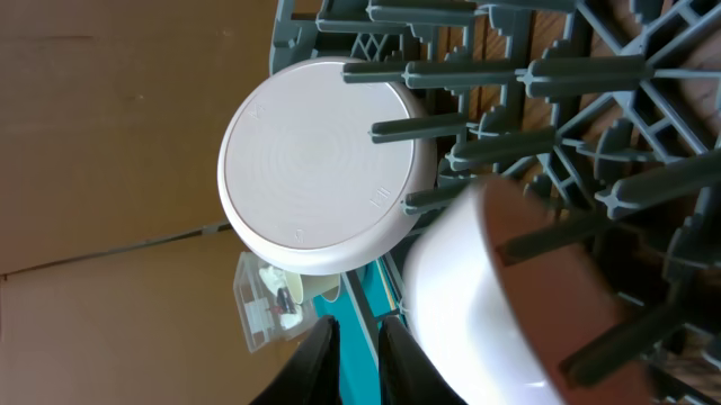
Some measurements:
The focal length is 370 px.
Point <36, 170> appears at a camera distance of 22.5 in.
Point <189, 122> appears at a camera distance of 23.3 in.
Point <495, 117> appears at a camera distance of 9.3 in.
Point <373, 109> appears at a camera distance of 10.7 in.
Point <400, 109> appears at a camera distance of 10.6 in.
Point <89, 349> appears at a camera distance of 39.6 in.
